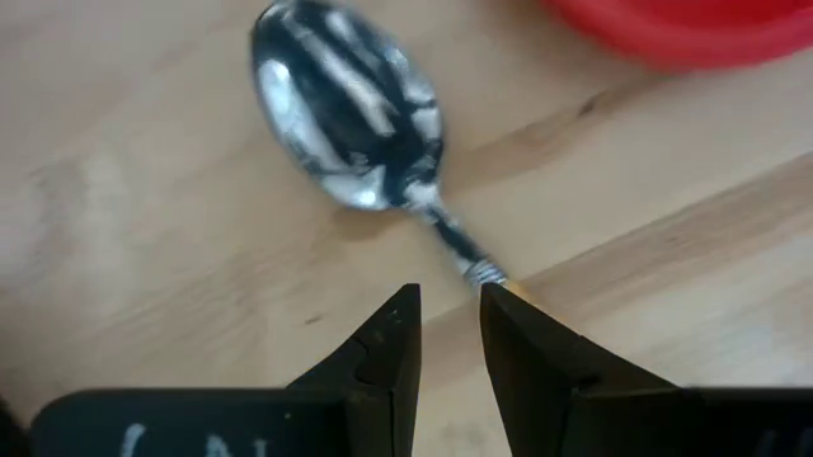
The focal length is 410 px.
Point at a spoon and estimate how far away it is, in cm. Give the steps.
Location: (346, 93)
Edges: (333, 195), (436, 98)
Size in the image = √((436 − 333)² + (195 − 98)²) = 141 px
Physical size ≈ 4.4 cm
Depth = focal length × physical size / size in the image = 410 × 4.4 / 141 = 12.8 cm
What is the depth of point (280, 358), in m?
0.153
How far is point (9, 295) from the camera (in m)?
0.138
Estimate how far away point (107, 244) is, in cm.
13.5
